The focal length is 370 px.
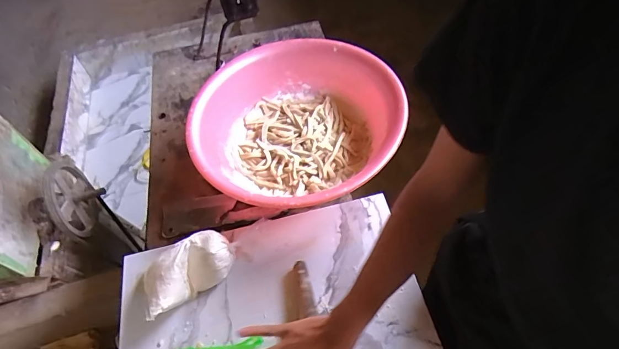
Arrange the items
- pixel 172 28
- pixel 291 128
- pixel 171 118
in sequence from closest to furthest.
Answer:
pixel 291 128 → pixel 171 118 → pixel 172 28

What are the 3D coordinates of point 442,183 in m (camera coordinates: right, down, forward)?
(0.153, 0.010, 0.430)

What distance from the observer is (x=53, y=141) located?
1763mm

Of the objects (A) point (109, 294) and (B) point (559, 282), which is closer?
(B) point (559, 282)

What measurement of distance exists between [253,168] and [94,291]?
0.511 m

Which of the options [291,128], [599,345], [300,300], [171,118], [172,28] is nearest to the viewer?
[599,345]

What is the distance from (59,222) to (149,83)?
1.598 meters

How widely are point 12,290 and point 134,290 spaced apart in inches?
16.60

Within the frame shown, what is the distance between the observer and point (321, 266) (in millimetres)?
643

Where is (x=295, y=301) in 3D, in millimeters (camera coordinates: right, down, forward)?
(-22, 202, 596)

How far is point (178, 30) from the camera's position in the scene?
2.200 m

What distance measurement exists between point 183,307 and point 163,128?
43.6 centimetres

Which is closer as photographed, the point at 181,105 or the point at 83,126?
the point at 181,105

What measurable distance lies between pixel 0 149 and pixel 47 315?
1.307 feet

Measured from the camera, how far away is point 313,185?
2.404 feet

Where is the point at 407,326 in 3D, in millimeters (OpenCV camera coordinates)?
(152, 235, 579)

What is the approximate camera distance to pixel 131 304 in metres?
0.647

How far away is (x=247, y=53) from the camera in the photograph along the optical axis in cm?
82.6

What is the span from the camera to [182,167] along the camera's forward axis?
2.648 feet

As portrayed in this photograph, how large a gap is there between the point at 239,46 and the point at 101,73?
5.243ft

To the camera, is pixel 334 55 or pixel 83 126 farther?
pixel 83 126

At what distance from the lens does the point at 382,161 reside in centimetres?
62.9

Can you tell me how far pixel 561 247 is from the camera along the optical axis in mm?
281
